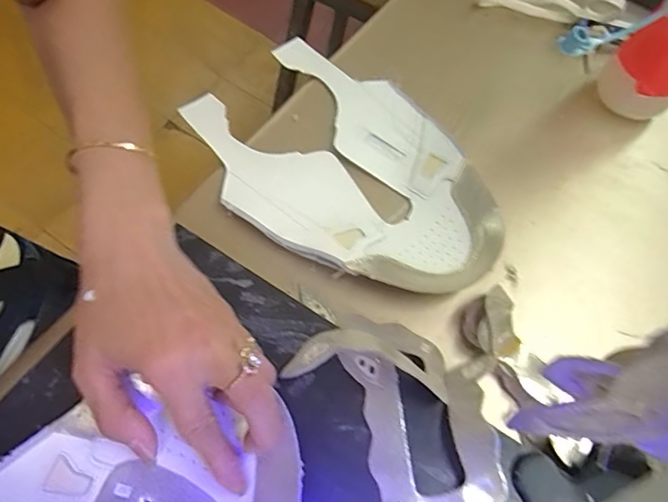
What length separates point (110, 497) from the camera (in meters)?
0.252

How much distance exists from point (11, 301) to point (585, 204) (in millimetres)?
446

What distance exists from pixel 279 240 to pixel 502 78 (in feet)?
1.054

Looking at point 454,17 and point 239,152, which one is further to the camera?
point 454,17

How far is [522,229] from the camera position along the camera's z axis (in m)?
0.388

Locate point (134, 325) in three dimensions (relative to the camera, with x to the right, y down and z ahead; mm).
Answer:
(-98, 37, 247)

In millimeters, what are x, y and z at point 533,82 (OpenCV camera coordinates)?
(201, -169, 507)

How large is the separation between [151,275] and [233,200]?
113 mm

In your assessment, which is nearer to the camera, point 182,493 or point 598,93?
point 182,493

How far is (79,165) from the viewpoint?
10.98 inches

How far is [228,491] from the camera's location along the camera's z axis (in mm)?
262

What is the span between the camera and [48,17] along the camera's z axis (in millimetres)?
321

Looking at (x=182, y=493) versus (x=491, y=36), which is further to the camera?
(x=491, y=36)

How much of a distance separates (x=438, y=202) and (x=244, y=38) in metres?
1.203

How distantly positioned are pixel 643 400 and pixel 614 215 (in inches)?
13.05

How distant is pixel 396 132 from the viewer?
1.350 ft

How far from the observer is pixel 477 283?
343mm

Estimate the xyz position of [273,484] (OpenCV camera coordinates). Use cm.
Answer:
(-3.1, 12.0, 25.9)

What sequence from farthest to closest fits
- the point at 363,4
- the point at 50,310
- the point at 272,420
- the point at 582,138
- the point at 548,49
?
the point at 363,4 > the point at 548,49 > the point at 582,138 > the point at 50,310 > the point at 272,420

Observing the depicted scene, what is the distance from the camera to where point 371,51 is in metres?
0.570

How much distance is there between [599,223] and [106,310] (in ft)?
1.179

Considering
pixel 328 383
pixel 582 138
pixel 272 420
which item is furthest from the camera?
pixel 582 138

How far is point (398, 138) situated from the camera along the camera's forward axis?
40.9 cm
